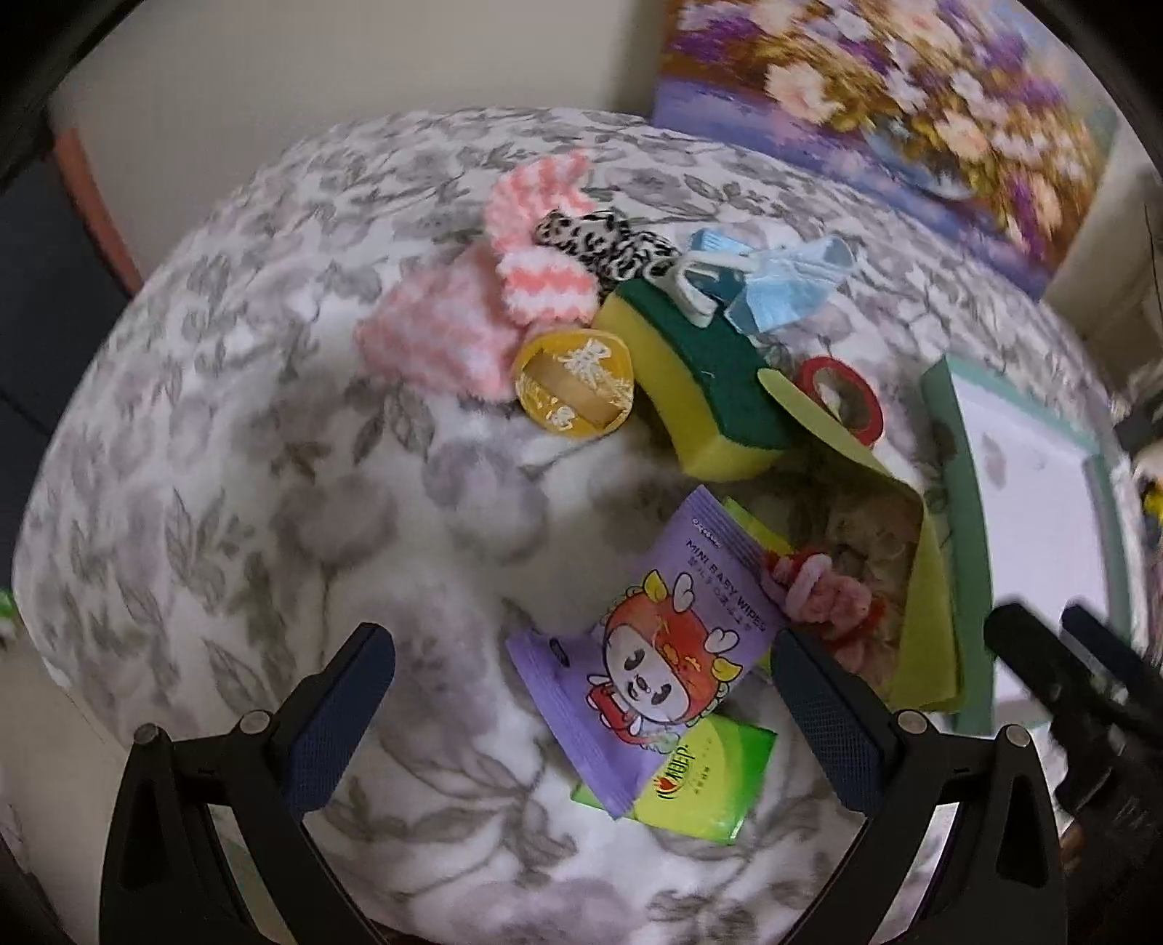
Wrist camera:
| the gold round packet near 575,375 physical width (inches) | 2.0 |
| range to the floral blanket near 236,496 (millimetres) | 185 |
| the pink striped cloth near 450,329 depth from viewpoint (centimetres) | 18.4 |
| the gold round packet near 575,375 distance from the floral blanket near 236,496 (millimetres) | 186 |
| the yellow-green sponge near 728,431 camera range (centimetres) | 14.8 |
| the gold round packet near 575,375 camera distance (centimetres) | 17.8 |
